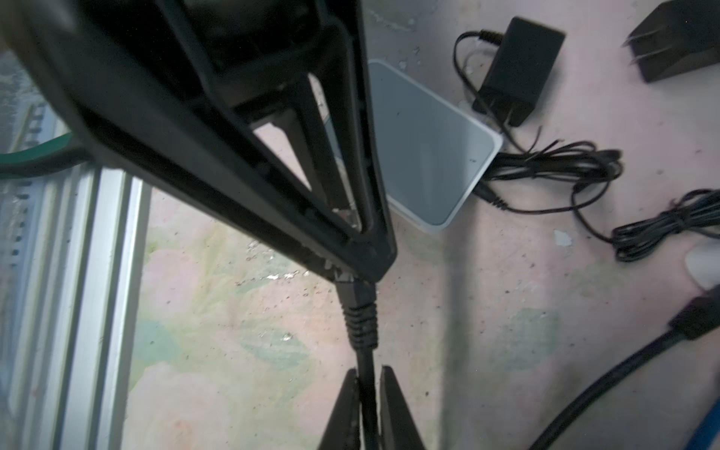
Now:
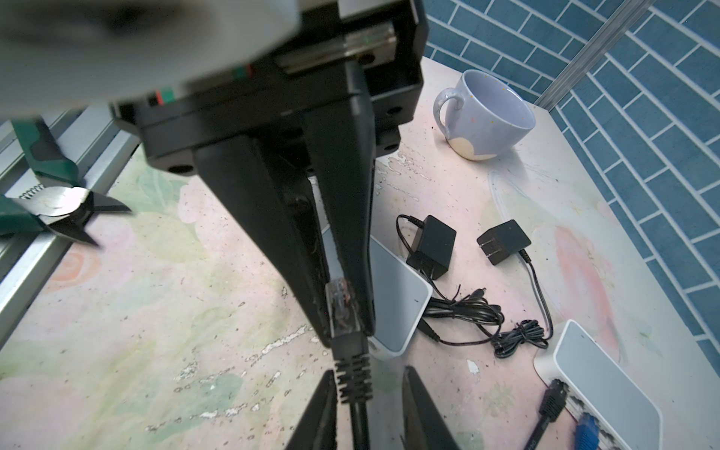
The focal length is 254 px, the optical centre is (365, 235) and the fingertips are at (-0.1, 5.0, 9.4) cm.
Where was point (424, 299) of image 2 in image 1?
[486, 157]
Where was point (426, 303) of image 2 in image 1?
[490, 162]
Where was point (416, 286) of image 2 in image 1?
[475, 141]
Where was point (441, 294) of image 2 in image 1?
[519, 146]
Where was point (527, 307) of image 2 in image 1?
[707, 146]
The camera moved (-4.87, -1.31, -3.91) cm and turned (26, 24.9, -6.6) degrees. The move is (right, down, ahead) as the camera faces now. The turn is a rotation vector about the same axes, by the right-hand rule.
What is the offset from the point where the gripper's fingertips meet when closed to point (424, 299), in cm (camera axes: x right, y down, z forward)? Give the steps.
In image 1: (486, 157)
Lens distortion: small
With the camera's turn undone = (486, 157) rotated by (-26, -24.9, 6.6) degrees = (366, 285)
Parallax in x = 366 − 424 = -58 px
Pixels from centre = 366 − 365 = 1 px
Depth = (focal length × move right − pixels from centre × move ahead) ÷ parallax = (254 × (-4.87) − 1 × (-3.91)) ÷ (-58) = (-1236.98 − (-3.91)) ÷ (-58) = -1233.07 ÷ (-58) = 21.3 cm
Right of the camera ≈ 4.9 cm
Down from the camera ≈ 5.0 cm
Offset = (right, down, depth) − fingertips = (4.9, 5.0, 21.3) − (-0.1, 5.0, 9.4) = (5.0, 0.0, 11.9) cm
Between the fingers? no
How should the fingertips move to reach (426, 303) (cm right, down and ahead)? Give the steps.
In image 1: (490, 162)
Lens distortion: small
With the camera's turn undone = (490, 162) rotated by (-26, -24.9, 6.6) degrees = (369, 290)
Parallax in x = 369 − 426 = -57 px
Pixels from centre = 369 − 365 = 4 px
Depth = (focal length × move right − pixels from centre × move ahead) ÷ parallax = (254 × (-4.87) − 4 × (-3.91)) ÷ (-57) = (-1236.98 − (-15.64)) ÷ (-57) = -1221.34 ÷ (-57) = 21.4 cm
Right of the camera ≈ 5.1 cm
Down from the camera ≈ 5.4 cm
Offset = (right, down, depth) − fingertips = (5.1, 5.4, 21.4) − (-0.1, 5.0, 9.4) = (5.2, 0.4, 12.0) cm
Between the fingers? no
